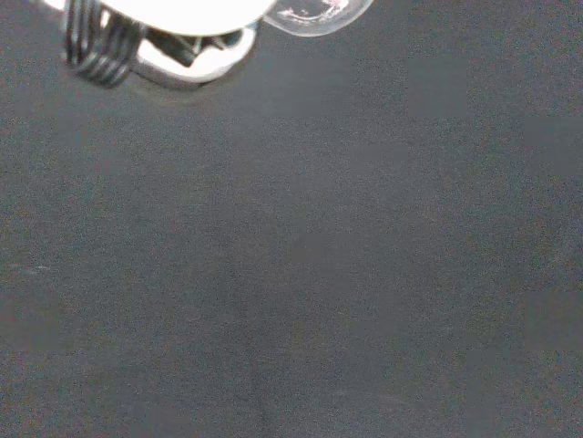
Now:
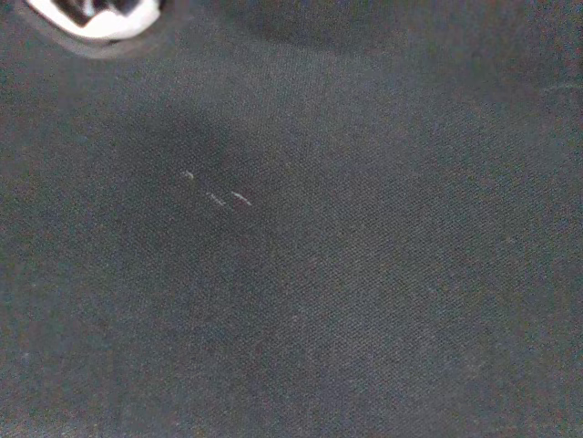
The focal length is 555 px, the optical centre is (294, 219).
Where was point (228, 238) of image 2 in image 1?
[43, 292]
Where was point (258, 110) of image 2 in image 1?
[46, 229]
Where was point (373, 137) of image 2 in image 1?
[109, 223]
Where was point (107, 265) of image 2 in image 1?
out of view
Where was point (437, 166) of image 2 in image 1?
[146, 226]
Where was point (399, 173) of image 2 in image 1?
[127, 235]
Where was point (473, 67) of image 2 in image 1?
[154, 175]
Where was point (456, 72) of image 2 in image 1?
[146, 180]
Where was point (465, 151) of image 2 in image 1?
[159, 215]
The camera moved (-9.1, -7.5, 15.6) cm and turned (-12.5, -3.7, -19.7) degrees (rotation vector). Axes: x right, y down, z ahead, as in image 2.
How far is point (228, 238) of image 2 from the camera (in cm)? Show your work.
Same point in image 1: (43, 292)
Lens distortion: small
Corrected for the turn = (43, 292) rotated by (12.5, 3.7, 19.7) degrees = (93, 91)
Parallax in y = 91 - 238 = -147 px
Pixels from centre = 91 - 219 = -128 px
Depth = (focal length · move down - pixels from centre · move ahead) / parallax = (555 · (-7.5) - (-128) · 15.6) / (-147) = (-4162.5 - (-1996.8)) / (-147) = -2165.7 / (-147) = 14.7 cm
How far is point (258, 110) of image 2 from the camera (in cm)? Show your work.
Same point in image 1: (46, 229)
Lens distortion: small
Corrected for the turn = (46, 229) rotated by (12.5, 3.7, 19.7) degrees = (111, 30)
Parallax in x = 111 - 258 = -147 px
Pixels from centre = 111 - 294 = -183 px
Depth = (focal length · move right - pixels from centre · move ahead) / parallax = (555 · (-9.1) - (-183) · 15.6) / (-147) = (-5050.5 - (-2854.8)) / (-147) = -2195.7 / (-147) = 14.9 cm
